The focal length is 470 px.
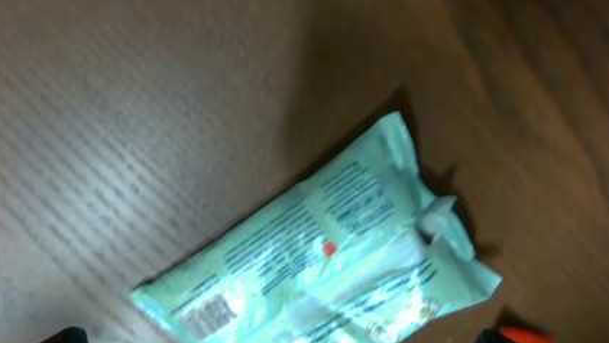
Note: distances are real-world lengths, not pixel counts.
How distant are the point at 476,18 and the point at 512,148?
55 millimetres

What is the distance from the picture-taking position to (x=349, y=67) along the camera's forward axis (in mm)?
189

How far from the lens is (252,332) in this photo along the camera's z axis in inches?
7.45

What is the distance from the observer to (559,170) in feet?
0.667

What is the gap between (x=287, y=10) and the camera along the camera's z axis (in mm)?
183

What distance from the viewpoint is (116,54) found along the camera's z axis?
182 millimetres

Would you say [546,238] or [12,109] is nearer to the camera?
[12,109]

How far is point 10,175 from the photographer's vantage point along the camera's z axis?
0.620 ft

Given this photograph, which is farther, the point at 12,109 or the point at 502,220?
the point at 502,220

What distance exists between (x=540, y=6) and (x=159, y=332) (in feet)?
0.686

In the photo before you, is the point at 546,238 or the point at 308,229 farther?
the point at 546,238

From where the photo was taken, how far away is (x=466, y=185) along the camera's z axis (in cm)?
20.2

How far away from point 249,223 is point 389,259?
5.7cm

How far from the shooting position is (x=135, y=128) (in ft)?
0.618

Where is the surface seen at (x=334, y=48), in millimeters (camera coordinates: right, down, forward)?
(12, -48, 187)

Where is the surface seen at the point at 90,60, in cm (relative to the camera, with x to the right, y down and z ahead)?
(-8.5, -4.4, 18.2)

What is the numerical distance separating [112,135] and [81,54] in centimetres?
3.3

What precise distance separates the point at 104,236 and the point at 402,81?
14.1cm

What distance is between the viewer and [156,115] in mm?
188

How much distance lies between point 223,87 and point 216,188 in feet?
0.137

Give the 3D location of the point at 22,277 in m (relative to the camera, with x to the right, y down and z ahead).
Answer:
(-0.125, 0.047, 0.198)
